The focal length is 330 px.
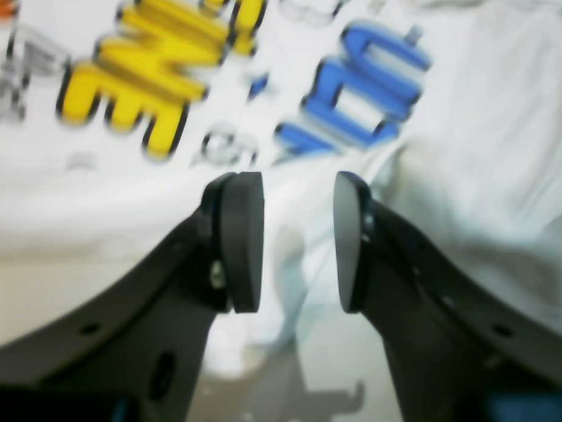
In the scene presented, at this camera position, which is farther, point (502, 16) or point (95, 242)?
point (502, 16)

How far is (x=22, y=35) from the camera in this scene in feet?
0.614

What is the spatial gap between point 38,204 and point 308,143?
14.3 cm

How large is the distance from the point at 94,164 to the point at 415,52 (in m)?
0.219

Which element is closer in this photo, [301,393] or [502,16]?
[301,393]

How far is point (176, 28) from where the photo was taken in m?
0.202

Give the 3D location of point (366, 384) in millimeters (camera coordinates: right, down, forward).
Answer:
(50, 100, 187)

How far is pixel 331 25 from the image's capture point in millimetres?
222

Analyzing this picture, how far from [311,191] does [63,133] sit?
0.439 feet

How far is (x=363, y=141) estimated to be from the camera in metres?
0.211

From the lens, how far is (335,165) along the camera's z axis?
0.673 feet

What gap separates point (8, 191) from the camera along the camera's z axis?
173 mm

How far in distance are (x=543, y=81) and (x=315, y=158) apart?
21.7cm

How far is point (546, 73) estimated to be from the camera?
25.5cm

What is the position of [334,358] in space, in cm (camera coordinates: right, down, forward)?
(3.1, 8.4, 18.6)

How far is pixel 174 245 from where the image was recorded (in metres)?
0.086

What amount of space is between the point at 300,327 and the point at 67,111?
16.8 cm

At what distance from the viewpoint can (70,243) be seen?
17.2 cm

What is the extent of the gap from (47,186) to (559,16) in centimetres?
41.3

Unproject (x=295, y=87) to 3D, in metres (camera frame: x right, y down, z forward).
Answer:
(0.010, -0.078, 0.209)
